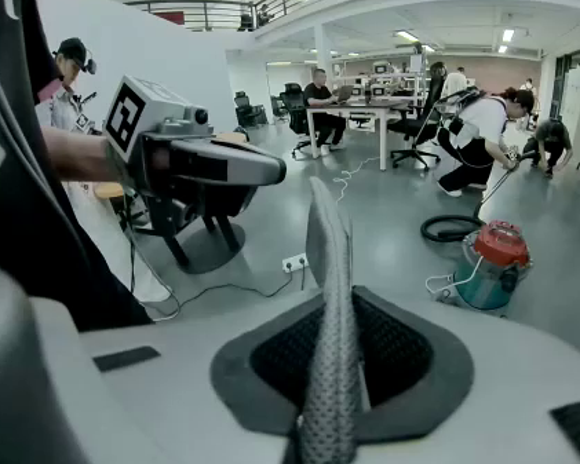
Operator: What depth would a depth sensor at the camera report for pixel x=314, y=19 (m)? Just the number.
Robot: 3.03
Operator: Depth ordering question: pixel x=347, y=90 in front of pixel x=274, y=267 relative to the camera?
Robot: no
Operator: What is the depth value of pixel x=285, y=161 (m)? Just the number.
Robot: 2.97
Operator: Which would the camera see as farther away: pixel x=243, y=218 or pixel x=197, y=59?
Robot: pixel x=197, y=59
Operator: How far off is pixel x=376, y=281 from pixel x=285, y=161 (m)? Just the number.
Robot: 2.33
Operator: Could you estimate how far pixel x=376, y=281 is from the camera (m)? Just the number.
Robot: 1.13
